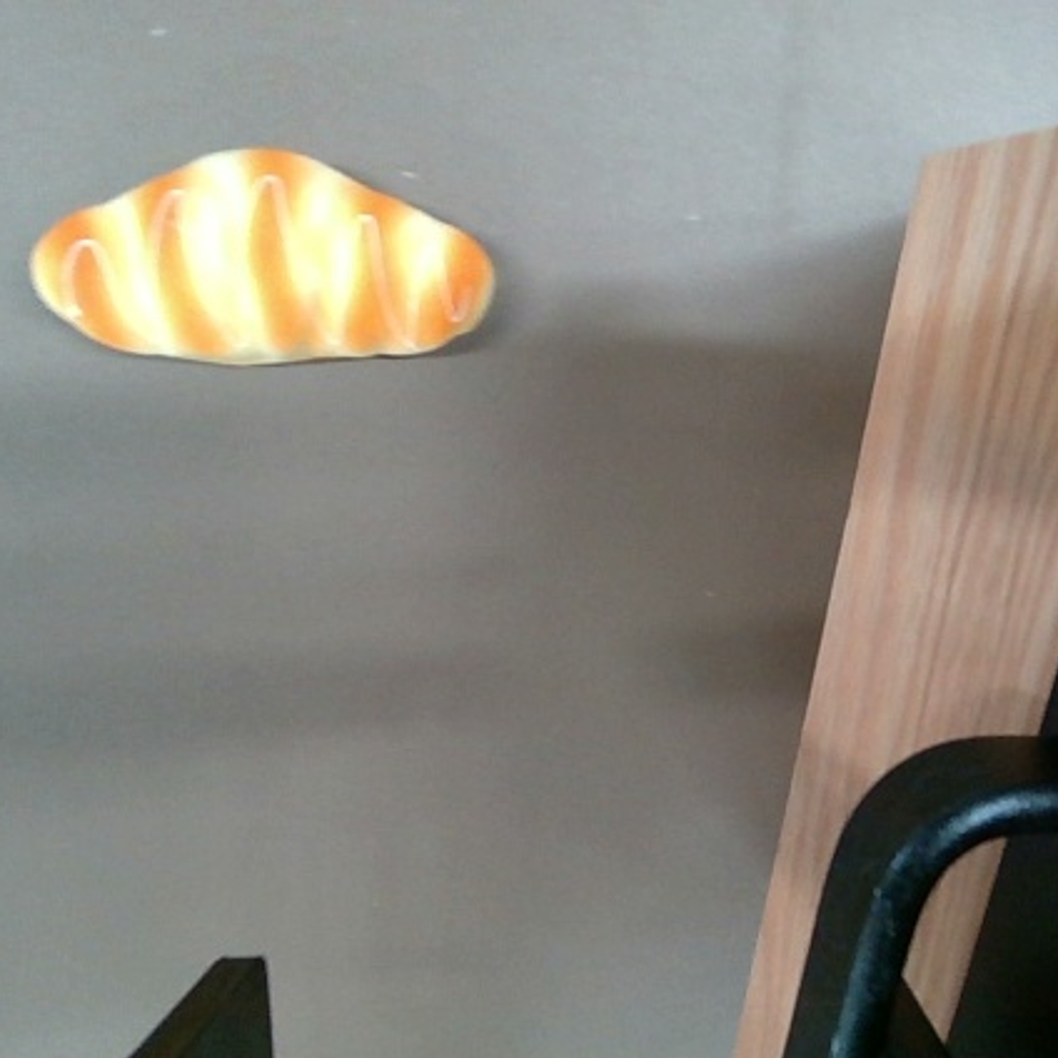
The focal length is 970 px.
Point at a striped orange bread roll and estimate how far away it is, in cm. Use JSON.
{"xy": [253, 255], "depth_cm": 28.5}
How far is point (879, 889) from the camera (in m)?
0.128
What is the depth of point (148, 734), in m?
0.368
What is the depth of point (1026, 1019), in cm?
14.9
